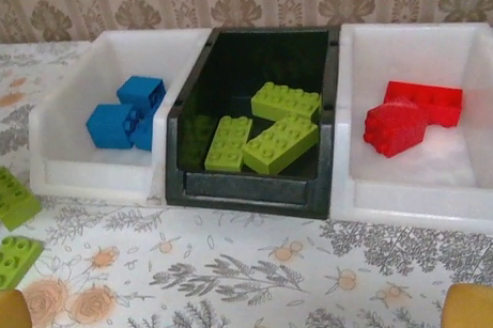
Question: Where would the white bin at pixel (474, 171) land, bottom or top, once the image is given a quarter-turn clockwise?
Answer: bottom

Question: If this photo were flipped left to right, which half would the lime eight-stud brick at pixel (12, 203) appear in, left or right?
Answer: right

